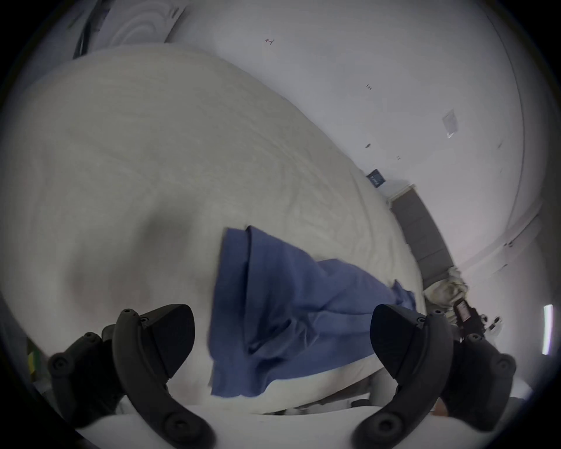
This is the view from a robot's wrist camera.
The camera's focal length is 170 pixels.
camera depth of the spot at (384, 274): 44.2 cm
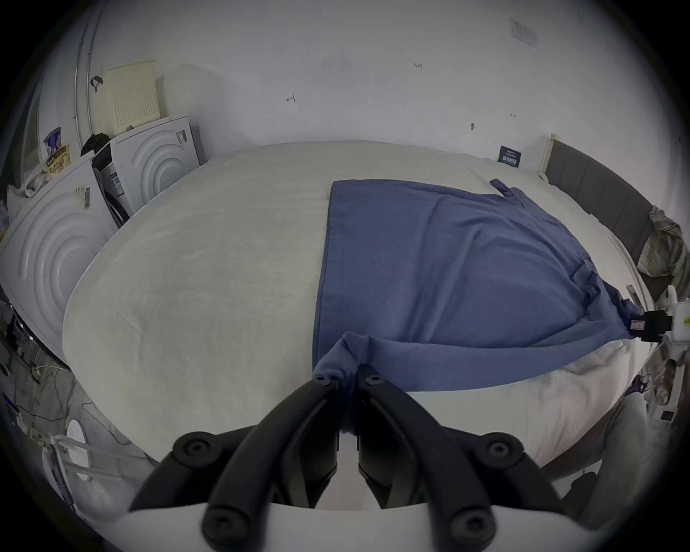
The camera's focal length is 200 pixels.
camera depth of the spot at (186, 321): 18.7 cm
